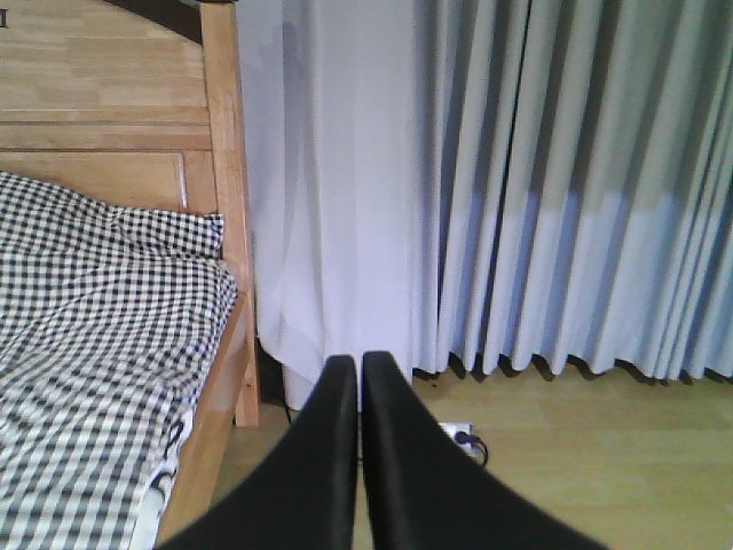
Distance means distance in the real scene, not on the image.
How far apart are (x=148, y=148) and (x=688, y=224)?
4.487 ft

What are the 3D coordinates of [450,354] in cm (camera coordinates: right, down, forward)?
(30.1, 32.7, 178.6)

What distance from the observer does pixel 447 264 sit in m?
1.539

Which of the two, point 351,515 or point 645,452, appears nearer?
point 351,515

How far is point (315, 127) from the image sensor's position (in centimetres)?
126.1

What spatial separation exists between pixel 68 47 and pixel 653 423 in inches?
66.25

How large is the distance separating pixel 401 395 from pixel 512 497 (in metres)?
0.032

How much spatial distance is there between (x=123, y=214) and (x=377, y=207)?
571 mm

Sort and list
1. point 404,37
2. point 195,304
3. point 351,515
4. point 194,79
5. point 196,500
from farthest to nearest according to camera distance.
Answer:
1. point 404,37
2. point 194,79
3. point 195,304
4. point 196,500
5. point 351,515

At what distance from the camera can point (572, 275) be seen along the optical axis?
62.04 inches

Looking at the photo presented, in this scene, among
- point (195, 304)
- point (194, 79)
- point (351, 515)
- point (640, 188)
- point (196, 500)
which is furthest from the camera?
point (640, 188)

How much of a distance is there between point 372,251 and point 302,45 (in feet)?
1.644

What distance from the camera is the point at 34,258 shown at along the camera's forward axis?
1.064 meters

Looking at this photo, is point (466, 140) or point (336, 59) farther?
point (466, 140)

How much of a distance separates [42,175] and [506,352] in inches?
51.79

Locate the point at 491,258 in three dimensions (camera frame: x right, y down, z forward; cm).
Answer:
(37.9, 2.1, 157.0)

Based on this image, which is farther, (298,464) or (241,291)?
(241,291)

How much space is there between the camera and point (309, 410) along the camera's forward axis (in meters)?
0.093

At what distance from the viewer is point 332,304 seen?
1.385 metres

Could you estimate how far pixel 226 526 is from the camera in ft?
0.204

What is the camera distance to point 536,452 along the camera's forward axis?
144.1 centimetres

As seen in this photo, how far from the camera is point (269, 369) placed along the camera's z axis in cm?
154.8

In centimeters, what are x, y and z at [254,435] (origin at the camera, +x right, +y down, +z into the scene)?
(-25.6, 47.6, 146.3)
